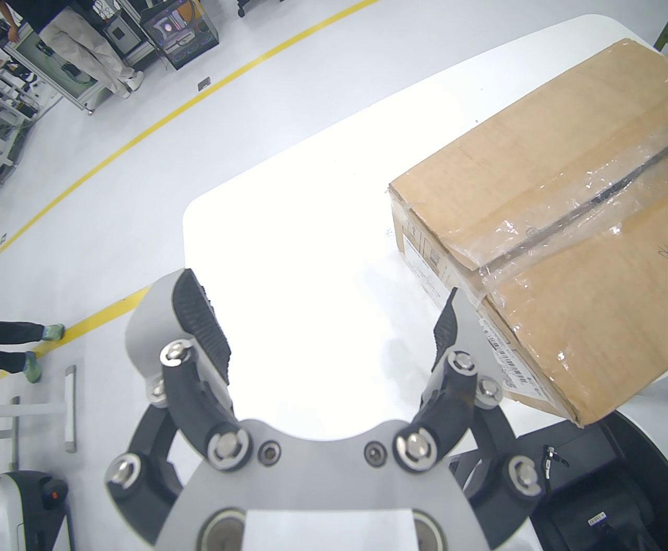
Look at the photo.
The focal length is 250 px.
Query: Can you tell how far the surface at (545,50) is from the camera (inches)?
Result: 16.2 inches.
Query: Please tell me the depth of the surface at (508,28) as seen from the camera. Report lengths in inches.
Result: 47.9 inches.
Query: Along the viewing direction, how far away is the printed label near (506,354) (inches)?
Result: 8.1 inches.
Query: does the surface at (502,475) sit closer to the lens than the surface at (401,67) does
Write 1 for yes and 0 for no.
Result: 1
